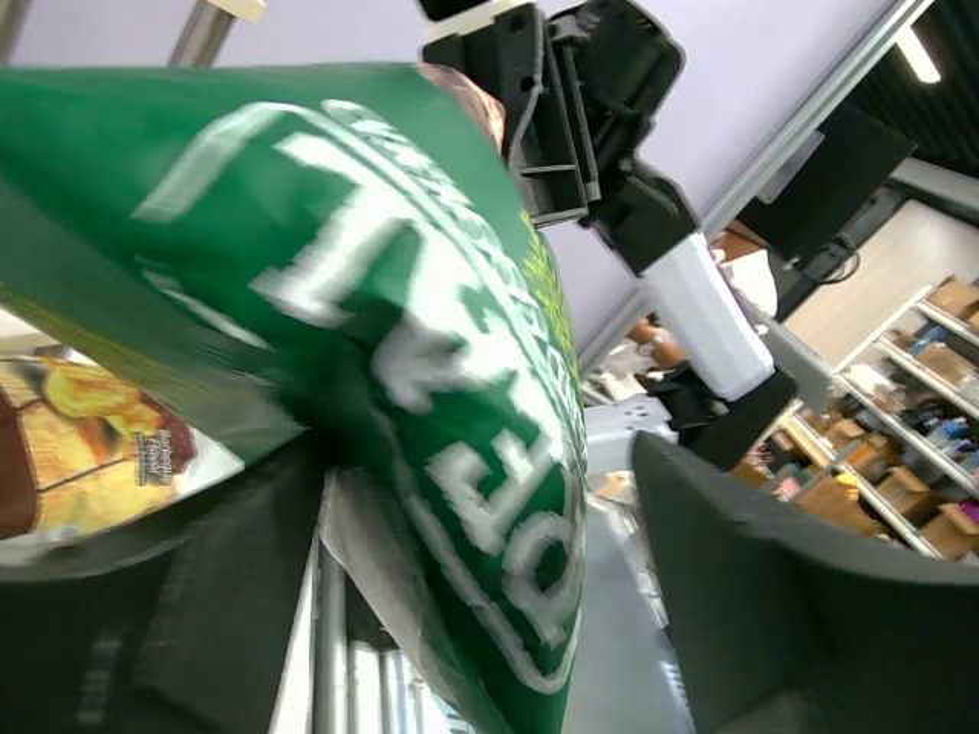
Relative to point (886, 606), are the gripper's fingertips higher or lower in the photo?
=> higher
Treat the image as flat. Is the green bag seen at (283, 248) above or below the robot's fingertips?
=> above
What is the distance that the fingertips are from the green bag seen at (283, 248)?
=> 78 mm
